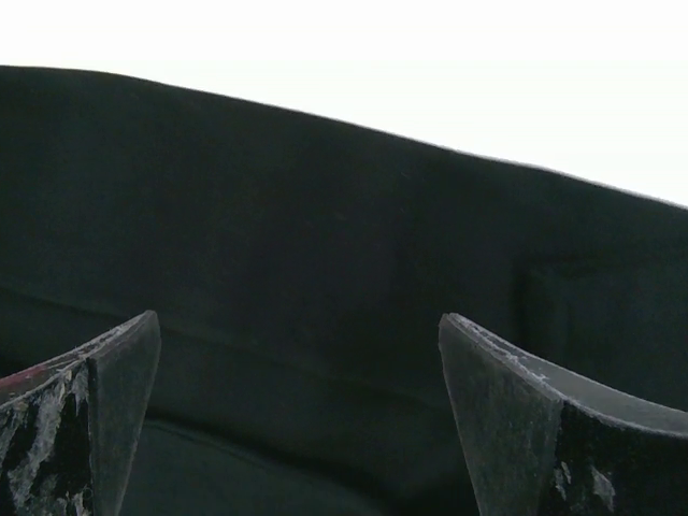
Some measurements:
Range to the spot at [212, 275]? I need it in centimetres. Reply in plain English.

Along the camera's viewing axis, the spot at [212, 275] is 21.2cm out.

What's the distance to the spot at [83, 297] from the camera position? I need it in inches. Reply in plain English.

From the viewpoint of this photo, the spot at [83, 297] is 8.5in away.

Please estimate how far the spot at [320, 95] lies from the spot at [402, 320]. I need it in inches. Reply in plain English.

The real-world distance between the spot at [320, 95] and the spot at [402, 320] is approximately 4.3in.

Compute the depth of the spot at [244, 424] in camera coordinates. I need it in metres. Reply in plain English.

The distance between the lens and the spot at [244, 424] is 0.204m.

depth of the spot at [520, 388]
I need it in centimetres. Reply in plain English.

From where the picture was taken, the spot at [520, 388] is about 9.5cm away.

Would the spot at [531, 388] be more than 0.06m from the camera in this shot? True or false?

True.

